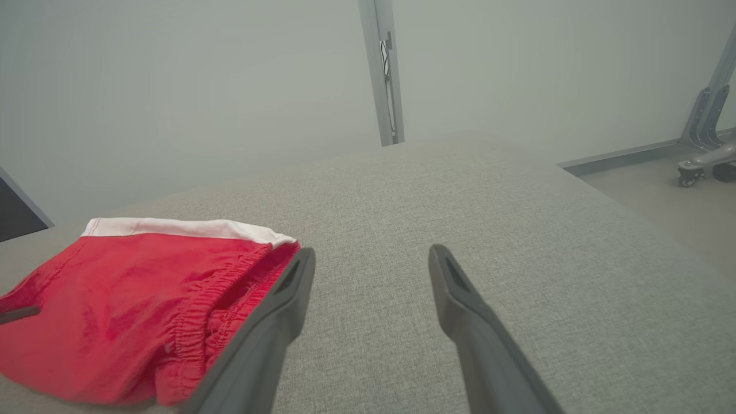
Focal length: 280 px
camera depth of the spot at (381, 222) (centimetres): 29
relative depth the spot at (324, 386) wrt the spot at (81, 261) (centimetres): -10
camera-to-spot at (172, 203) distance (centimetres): 41
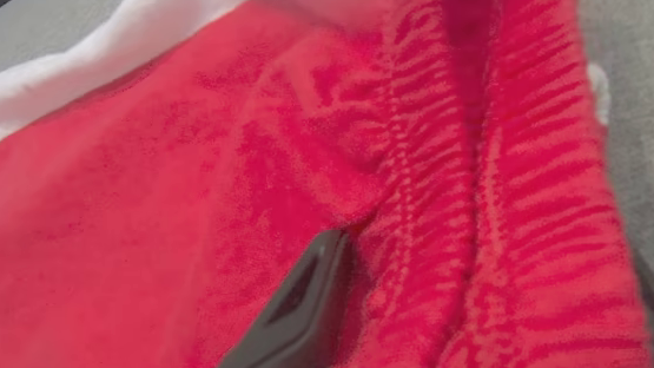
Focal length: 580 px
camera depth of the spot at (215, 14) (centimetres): 14
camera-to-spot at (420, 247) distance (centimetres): 9
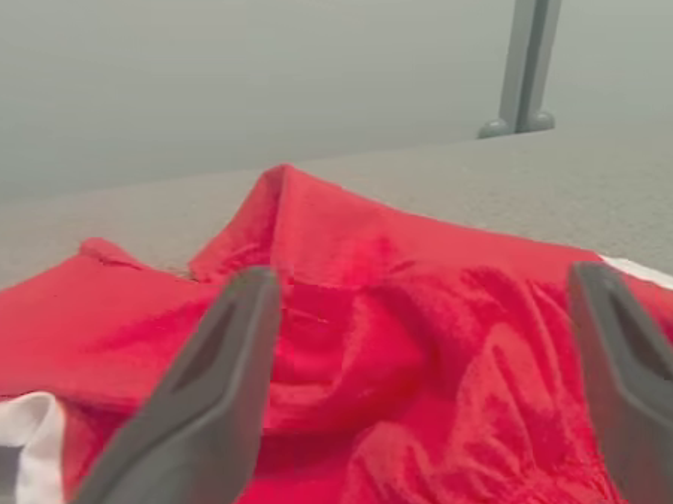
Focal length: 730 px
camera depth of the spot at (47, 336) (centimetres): 28
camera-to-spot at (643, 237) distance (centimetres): 40
